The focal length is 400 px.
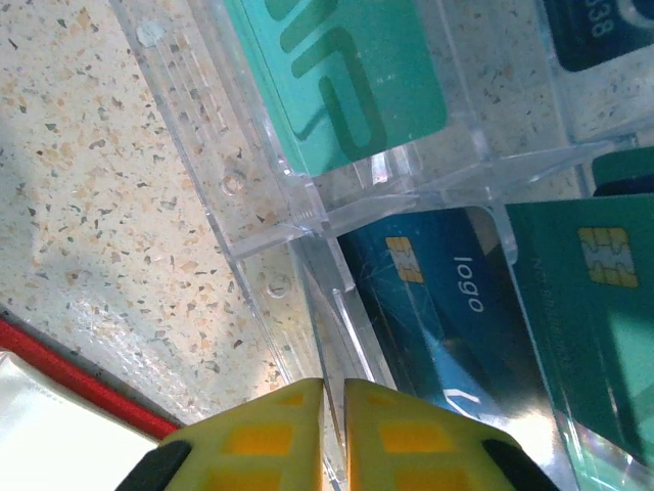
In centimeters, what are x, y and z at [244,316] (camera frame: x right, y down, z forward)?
(-2.9, 2.3, 13.7)

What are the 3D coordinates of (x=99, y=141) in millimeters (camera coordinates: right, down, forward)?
(-70, -33, 122)

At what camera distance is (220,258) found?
0.13 metres

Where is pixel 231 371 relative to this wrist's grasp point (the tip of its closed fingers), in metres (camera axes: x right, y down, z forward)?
(-0.035, 0.008, 0.046)

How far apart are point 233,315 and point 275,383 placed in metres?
0.03

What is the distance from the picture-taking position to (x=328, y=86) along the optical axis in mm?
78

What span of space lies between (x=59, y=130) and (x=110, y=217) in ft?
0.10

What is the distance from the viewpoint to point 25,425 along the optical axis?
0.409 feet

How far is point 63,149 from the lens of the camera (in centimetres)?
12.1

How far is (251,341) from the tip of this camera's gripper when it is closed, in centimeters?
5.3

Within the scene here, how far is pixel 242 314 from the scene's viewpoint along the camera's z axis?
13.6 cm

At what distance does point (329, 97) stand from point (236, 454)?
0.214 feet

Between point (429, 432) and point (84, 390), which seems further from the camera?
point (84, 390)

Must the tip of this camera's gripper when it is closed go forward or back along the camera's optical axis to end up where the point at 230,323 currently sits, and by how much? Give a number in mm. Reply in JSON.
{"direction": "forward", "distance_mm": 43}

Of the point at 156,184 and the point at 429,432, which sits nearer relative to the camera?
the point at 429,432

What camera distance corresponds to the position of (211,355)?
0.14m

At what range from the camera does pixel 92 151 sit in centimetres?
12.2

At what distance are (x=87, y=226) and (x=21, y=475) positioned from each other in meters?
0.09

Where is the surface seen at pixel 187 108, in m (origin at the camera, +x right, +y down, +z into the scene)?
(-0.044, -0.044, 0.123)

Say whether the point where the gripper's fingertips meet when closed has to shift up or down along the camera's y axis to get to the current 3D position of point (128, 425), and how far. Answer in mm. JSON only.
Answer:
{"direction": "down", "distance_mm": 24}

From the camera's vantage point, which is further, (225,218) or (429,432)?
(225,218)

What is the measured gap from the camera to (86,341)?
0.13 meters

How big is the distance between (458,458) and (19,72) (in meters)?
0.15

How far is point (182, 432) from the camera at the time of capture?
0.07 metres

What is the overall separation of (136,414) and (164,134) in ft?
0.31
